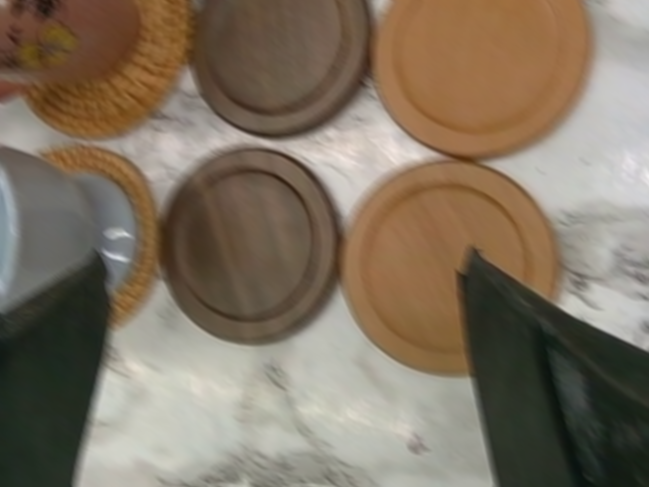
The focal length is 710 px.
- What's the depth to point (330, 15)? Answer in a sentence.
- Point (330, 15) is at a depth of 313 mm.
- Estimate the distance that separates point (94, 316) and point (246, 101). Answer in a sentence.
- In the real scene, point (94, 316) and point (246, 101) are separated by 204 mm, point to point.
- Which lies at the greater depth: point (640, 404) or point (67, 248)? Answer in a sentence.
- Between point (640, 404) and point (67, 248), the one lying at greater depth is point (67, 248).
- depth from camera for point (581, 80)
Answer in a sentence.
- Measured from the camera, point (581, 80) is 281 mm away.
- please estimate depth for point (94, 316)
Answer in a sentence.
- The z-distance from the camera to point (94, 316) is 139 mm.
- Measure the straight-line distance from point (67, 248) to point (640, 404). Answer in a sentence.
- In the real scene, point (67, 248) and point (640, 404) are separated by 253 mm, point to point.
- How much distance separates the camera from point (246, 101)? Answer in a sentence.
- Relative to the camera, point (246, 101) sits at a depth of 326 mm.
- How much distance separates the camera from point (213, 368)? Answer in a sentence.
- The distance from the camera to point (213, 368) is 339 mm.
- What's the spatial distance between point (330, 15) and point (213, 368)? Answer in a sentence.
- A straight line from point (330, 15) to point (213, 368) would be 173 mm long.
